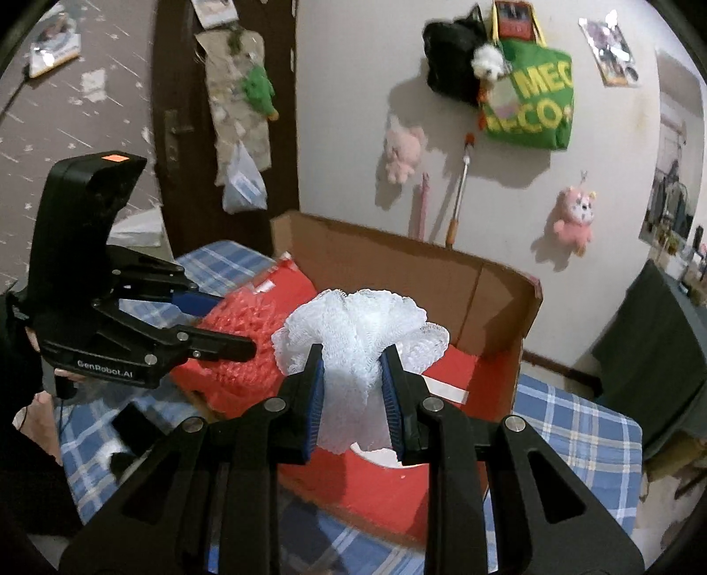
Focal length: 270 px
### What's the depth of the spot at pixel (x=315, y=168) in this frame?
140.5 cm

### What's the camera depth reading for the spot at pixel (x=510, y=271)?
26.0 cm

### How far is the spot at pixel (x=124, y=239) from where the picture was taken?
73.0 cm

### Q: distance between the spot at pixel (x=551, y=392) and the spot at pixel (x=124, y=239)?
122.3 cm

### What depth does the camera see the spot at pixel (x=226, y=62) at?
79.0 cm

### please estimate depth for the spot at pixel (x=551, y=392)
27.0 cm

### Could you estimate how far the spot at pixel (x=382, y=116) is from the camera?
105.4 cm

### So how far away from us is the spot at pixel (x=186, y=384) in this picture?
24.6 cm

